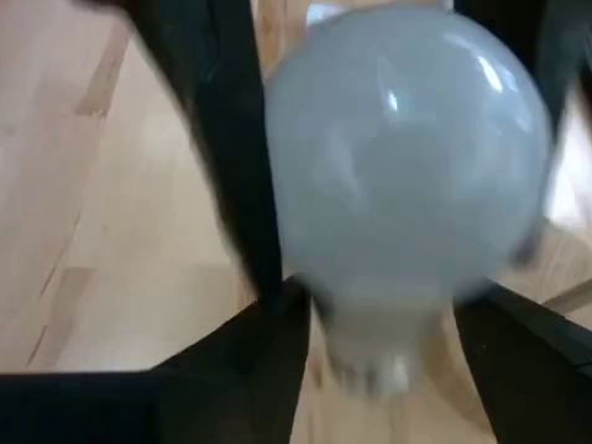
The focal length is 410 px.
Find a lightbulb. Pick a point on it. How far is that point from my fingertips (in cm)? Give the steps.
Where the fingertips would meet: pixel (394, 287), depth ≈ 10.9 cm
Lightbulb: pixel (408, 123), depth ≈ 6.5 cm
Forward = object depth - fingertip depth = 6.5 - 10.9 = -4.4 cm
Right of the fingertips ≈ -0.2 cm
Down from the fingertips ≈ -3.4 cm
Straight-line distance = sqrt(forward^2 + right^2 + down^2) = sqrt((-4.4)^2 + (-0.2)^2 + (-3.4)^2) = 5.6 cm
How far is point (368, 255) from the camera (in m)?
0.07
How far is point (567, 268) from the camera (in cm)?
25.6
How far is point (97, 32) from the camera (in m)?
0.30
